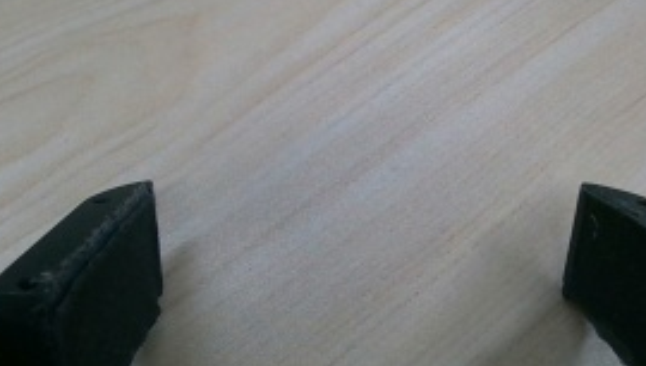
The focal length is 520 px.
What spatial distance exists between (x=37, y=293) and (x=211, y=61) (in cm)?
8.6

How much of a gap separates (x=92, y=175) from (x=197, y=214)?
0.088 feet

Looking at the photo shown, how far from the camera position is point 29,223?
112mm

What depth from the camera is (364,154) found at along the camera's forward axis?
12.0 centimetres

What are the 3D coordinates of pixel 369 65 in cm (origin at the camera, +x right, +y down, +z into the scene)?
(1.2, -3.0, 13.2)

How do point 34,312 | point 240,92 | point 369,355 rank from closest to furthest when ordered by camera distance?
1. point 34,312
2. point 369,355
3. point 240,92

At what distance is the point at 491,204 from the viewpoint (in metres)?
0.114

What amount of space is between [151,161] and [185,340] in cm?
4.2

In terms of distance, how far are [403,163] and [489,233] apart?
0.079 feet

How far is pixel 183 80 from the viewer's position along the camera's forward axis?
0.426 ft

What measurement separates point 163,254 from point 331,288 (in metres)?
0.036

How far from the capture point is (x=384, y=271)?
0.107m

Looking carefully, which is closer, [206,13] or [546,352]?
[546,352]

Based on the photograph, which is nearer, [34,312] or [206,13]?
[34,312]

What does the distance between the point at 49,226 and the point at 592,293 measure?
0.107 meters

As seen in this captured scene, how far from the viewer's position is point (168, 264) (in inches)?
4.24

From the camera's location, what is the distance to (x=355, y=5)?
142 millimetres

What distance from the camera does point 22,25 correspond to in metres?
0.138

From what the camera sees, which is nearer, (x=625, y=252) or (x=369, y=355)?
(x=625, y=252)

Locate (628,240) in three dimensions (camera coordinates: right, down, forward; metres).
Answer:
(0.045, 0.009, 0.077)

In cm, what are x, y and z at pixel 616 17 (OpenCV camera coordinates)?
(7.9, -4.5, 14.0)

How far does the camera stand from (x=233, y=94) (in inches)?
5.03

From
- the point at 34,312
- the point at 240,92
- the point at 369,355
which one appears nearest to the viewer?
the point at 34,312
